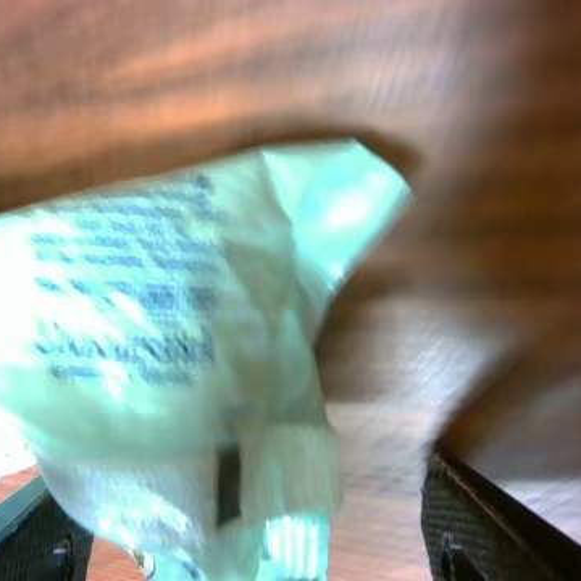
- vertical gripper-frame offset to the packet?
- Go 1.6 inches up.
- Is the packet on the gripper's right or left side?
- Looks like left.
